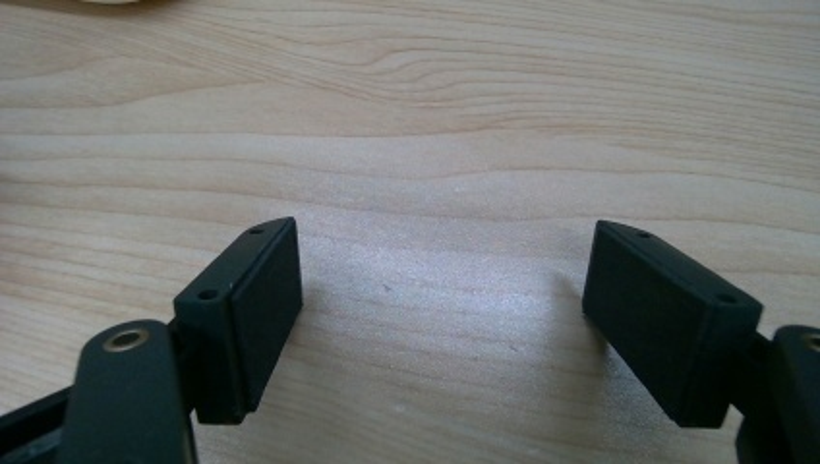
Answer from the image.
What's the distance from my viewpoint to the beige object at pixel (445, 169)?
4.8 inches.
